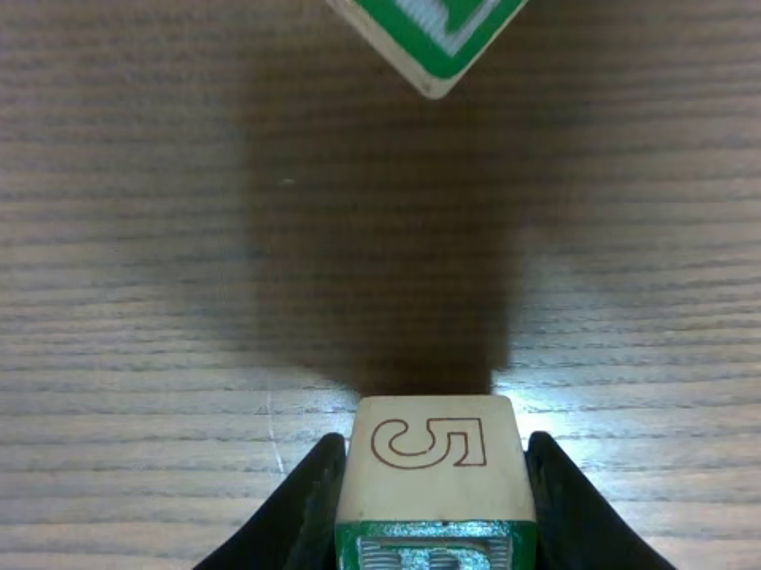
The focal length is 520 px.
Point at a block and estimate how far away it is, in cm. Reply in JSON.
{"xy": [438, 504], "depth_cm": 7.4}
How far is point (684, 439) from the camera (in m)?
0.118
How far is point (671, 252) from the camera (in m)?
0.105
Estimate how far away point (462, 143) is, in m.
0.099
